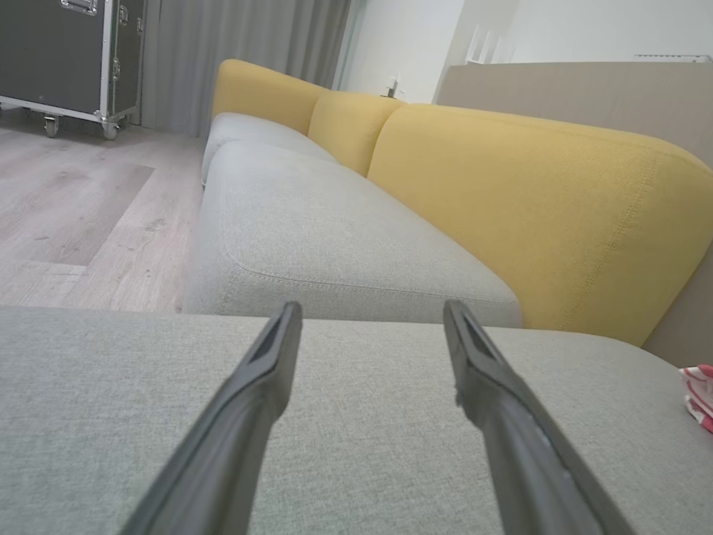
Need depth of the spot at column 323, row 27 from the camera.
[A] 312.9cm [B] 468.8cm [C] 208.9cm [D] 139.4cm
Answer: A
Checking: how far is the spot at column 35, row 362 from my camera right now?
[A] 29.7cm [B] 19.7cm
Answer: B
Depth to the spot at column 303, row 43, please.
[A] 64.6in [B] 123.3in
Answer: B
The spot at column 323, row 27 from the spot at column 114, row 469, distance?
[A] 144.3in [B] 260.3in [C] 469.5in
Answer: A
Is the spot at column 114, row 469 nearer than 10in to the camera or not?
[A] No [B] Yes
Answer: B
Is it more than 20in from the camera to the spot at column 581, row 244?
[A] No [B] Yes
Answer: B
